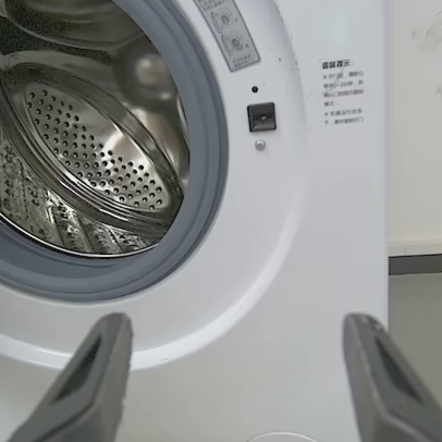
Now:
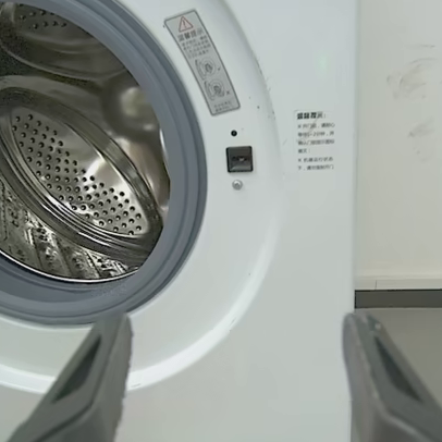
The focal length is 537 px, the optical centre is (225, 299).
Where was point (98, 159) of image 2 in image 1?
[115, 133]
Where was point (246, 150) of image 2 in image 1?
[268, 107]
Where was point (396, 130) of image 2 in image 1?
[424, 86]
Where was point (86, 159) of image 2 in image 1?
[103, 133]
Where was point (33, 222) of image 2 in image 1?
[53, 201]
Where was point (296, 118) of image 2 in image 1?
[321, 67]
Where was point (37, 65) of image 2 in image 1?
[49, 38]
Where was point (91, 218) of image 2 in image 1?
[111, 194]
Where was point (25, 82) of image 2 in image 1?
[37, 56]
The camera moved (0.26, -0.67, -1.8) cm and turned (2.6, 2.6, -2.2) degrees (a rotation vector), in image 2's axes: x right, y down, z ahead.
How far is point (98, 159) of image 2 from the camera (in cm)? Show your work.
Match in image 1: (115, 133)
Lens distortion: small
Without the rotation = (115, 133) rotated by (-2.6, -2.6, 2.2) degrees = (97, 153)
Disparity in y = 153 − 159 = -6 px, too small to triangulate
Estimated depth ≈ 87.6 cm
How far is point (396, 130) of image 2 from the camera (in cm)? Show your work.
Match in image 1: (424, 86)
Lens distortion: small
Without the rotation = (424, 86) rotated by (-2.6, -2.6, 2.2) degrees = (401, 124)
Disparity in y = 124 − 130 = -6 px, too small to triangulate
Estimated depth ≈ 97.2 cm
